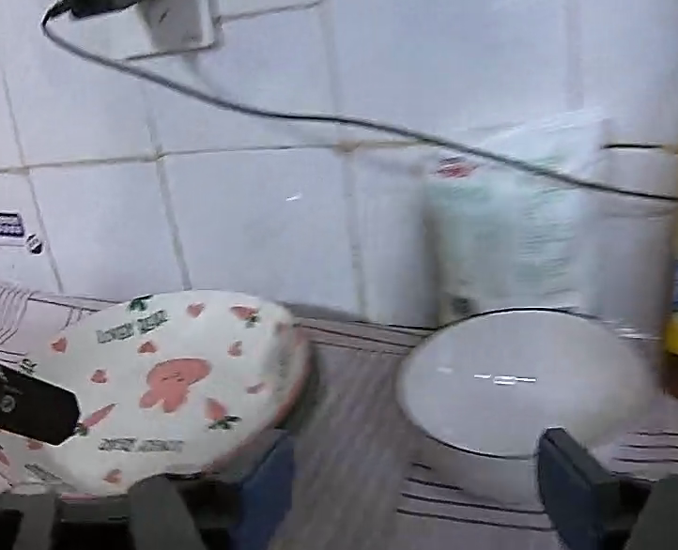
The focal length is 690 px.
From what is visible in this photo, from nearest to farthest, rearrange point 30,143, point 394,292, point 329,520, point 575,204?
point 329,520 < point 575,204 < point 394,292 < point 30,143

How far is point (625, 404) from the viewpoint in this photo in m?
0.326

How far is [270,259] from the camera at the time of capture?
0.517 meters

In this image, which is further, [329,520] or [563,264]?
[563,264]

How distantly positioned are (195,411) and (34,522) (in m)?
0.303

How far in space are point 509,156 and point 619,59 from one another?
0.085 meters

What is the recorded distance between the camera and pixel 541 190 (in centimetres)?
37.4

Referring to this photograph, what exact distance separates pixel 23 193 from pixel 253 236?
0.785 ft

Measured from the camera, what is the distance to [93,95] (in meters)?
0.504

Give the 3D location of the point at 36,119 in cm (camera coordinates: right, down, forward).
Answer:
(-25.6, -12.9, 53.9)

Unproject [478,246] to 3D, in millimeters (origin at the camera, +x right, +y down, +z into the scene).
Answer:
(79, -16, 392)

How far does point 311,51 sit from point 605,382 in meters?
0.266

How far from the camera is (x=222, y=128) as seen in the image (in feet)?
1.569

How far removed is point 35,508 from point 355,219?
398mm

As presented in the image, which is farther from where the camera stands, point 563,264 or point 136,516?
point 563,264

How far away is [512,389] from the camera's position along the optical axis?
0.359 meters

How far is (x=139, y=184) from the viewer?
530mm

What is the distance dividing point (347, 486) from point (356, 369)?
10.9 centimetres

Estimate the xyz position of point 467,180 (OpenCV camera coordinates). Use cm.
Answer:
(7.3, -5.4, 39.5)

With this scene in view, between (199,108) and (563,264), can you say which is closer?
(563,264)

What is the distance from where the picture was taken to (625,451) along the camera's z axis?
0.333 m

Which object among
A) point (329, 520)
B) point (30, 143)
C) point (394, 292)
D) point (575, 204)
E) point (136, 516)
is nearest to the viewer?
point (136, 516)

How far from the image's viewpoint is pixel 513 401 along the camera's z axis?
35.1 cm
